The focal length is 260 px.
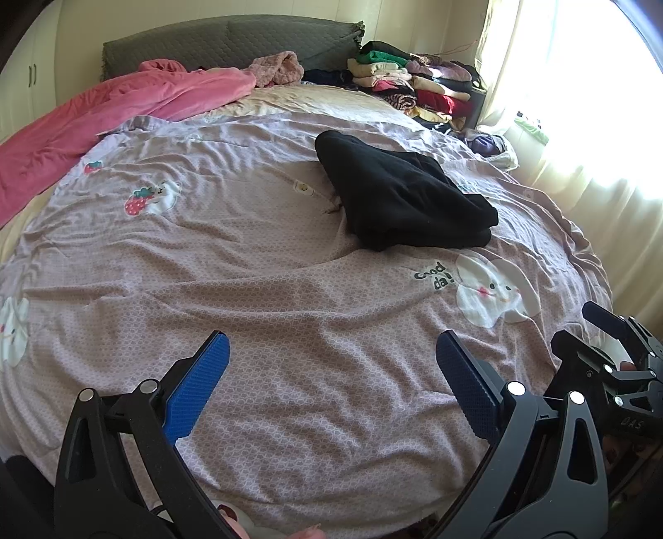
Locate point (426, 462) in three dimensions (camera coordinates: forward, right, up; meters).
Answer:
(0.130, 0.067, -0.139)

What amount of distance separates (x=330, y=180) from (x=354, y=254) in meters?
0.162

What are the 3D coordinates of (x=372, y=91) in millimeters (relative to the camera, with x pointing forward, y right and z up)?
(1461, 290, 1192)

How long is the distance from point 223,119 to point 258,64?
1.159 m

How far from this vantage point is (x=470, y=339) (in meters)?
0.197

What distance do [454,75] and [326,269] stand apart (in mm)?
2072

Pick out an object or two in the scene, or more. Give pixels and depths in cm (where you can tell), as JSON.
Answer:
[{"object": "grey headboard", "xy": [232, 46]}, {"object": "lilac patterned bedspread", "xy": [257, 299], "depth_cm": 18.9}, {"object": "black garment", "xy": [410, 195], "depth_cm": 24.9}, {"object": "pink blanket", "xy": [104, 125]}, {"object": "bright curtained window", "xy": [589, 104]}]

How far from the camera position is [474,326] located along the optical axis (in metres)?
0.211

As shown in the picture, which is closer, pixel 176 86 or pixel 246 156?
pixel 246 156

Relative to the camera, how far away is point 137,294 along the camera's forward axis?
0.540ft

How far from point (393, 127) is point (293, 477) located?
0.796 meters

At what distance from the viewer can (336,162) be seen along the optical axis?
31.1cm

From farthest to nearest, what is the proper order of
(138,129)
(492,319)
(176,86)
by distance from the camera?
(176,86) → (138,129) → (492,319)

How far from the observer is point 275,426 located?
13.8cm

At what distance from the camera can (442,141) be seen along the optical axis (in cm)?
66.6

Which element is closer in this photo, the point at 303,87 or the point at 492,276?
the point at 492,276

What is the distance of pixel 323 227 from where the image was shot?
0.920 ft

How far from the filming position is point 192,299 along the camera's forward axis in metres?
0.177
